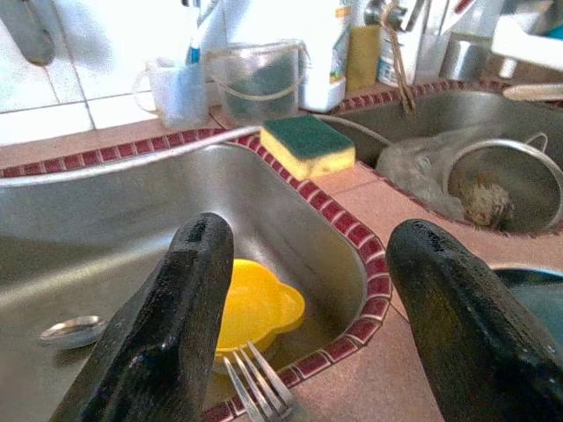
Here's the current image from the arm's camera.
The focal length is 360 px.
is the surface at [283, 179] closer than 20 centimetres to the camera -> Nope
which is nearer, the surface at [371, 144] or the surface at [215, 200] -> The surface at [215, 200]
From where the camera is, is the surface at [553, 68] the more distant one compared to the surface at [98, 66]? -> Yep
